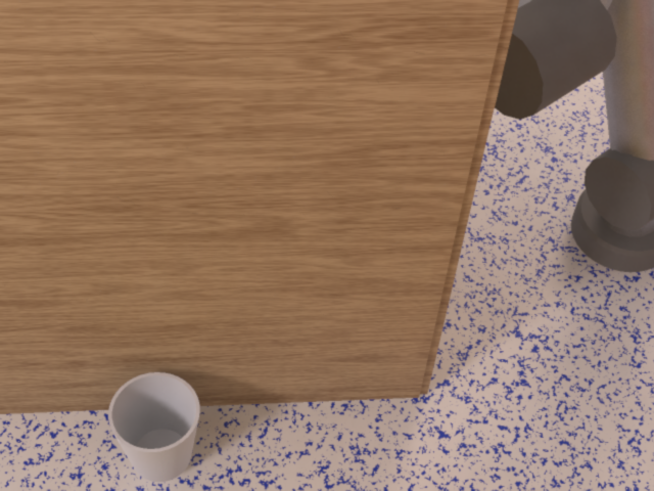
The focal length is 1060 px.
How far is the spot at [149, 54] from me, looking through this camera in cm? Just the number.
65.2

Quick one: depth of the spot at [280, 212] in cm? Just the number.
77.9

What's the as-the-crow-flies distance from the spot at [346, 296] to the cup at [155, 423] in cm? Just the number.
23.1

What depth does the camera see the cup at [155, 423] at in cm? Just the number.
96.3

